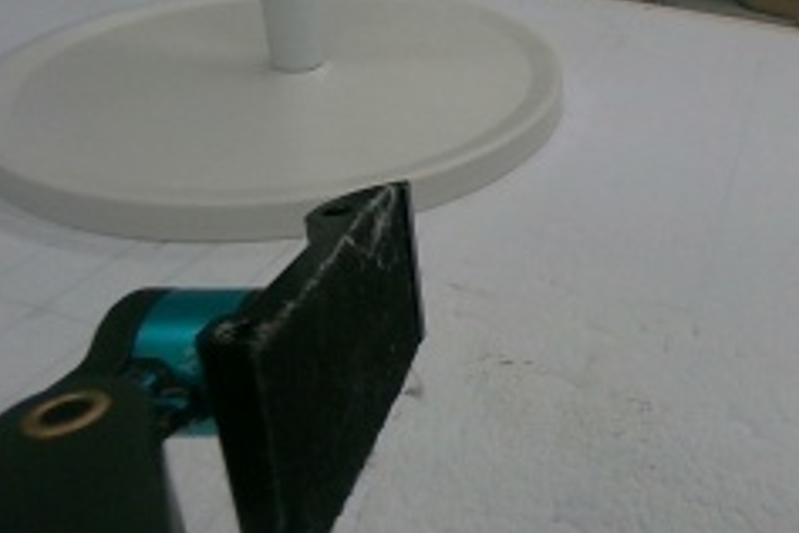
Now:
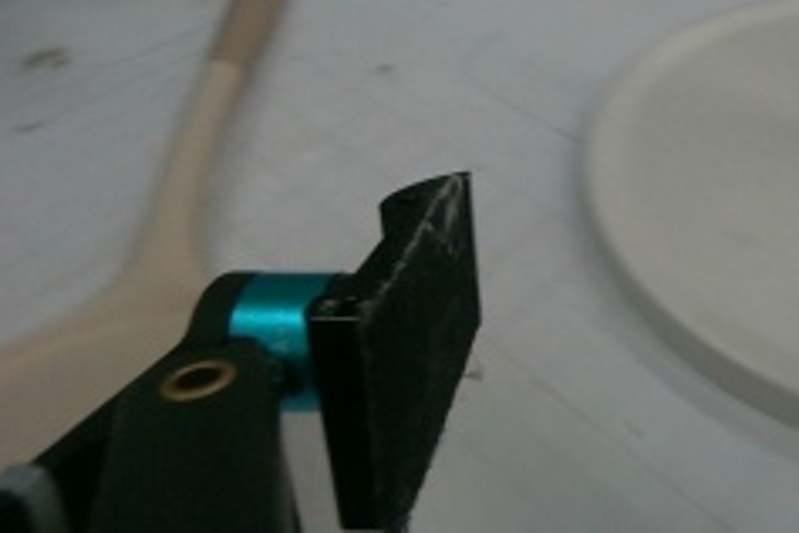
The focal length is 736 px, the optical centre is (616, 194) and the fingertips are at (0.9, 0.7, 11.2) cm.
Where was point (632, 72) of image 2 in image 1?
[42, 41]
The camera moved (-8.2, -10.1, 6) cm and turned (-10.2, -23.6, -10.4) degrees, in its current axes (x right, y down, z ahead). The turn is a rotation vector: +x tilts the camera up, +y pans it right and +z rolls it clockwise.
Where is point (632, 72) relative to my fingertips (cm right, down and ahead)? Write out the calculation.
Match in image 1: (42, 41)
Lens distortion: small
Without the rotation = (42, 41) rotated by (10.2, 23.6, 10.4) degrees = (449, -125)
Parallax in y = -125 − 72 = -197 px
Pixels from centre = -125 − 194 = -319 px
Depth = (focal length × move down − pixels from centre × move ahead) ÷ parallax = (736 × (-10.1) − (-319) × 6) ÷ (-197) = (-7433.6 − (-1914)) ÷ (-197) = -5519.6 ÷ (-197) = 28.0 cm
Right of the camera = (x − centre x) × depth ÷ focal length = (632 − 616) × 28.0 ÷ 736 = 0.6 cm
Down from the camera = (y − centre y) × depth ÷ focal length = (72 − 194) × 28.0 ÷ 736 = -4.6 cm
From the fingertips = (right, down, depth) − fingertips = (0.6, -4.6, 28.0) − (0.9, 0.7, 11.2) = (-0.3, -5.3, 16.8) cm
Between the fingers? no
